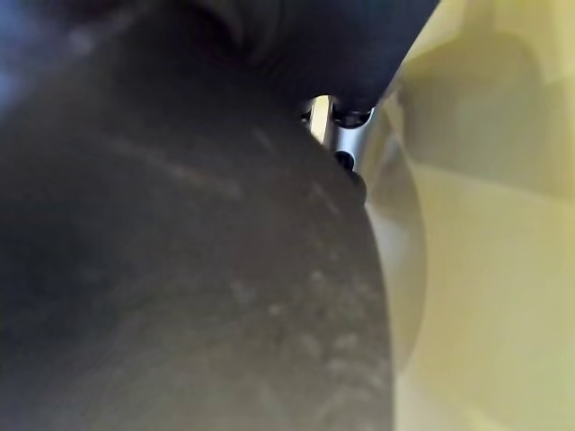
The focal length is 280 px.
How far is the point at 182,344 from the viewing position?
3.5cm

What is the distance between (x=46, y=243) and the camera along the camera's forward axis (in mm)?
32

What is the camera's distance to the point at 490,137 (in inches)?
4.06

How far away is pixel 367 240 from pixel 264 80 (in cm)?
3.9

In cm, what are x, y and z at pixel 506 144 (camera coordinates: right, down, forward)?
(8.1, -3.0, 9.9)

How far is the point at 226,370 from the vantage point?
36mm

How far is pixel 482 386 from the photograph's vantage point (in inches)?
4.02

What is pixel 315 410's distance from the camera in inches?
1.59

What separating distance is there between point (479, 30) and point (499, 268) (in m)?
0.09

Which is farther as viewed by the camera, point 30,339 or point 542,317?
point 542,317

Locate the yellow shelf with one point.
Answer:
(485,270)

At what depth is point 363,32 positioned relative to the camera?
0.06 metres

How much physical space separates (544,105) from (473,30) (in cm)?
4.2

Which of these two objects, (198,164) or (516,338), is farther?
(516,338)

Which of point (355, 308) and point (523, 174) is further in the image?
point (523, 174)

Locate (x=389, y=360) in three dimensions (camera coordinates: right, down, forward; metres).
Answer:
(0.020, 0.023, 0.050)

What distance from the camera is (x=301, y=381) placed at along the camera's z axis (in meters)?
0.04

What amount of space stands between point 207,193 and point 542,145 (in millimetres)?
109
